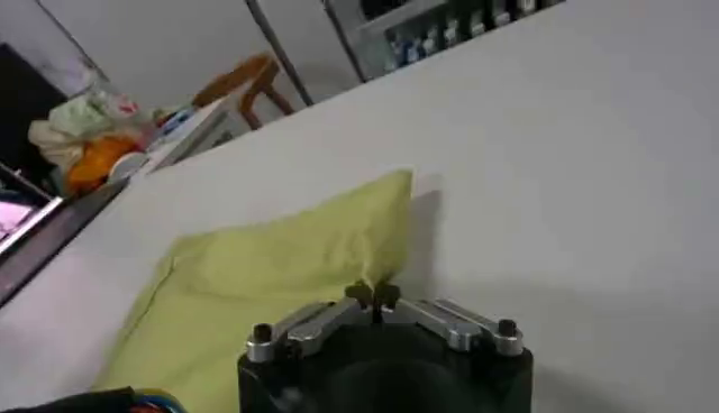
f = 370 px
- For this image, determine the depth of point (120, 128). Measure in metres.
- Approximately 1.026 m.
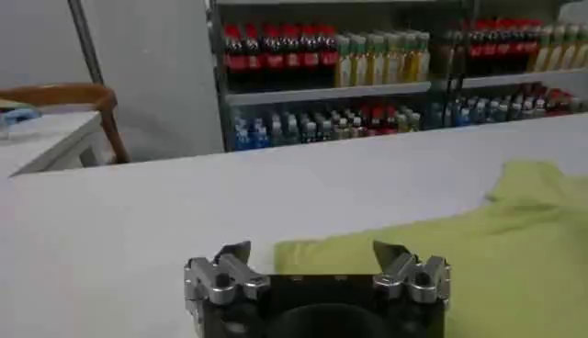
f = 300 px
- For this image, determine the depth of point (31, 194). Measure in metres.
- Approximately 0.413 m.
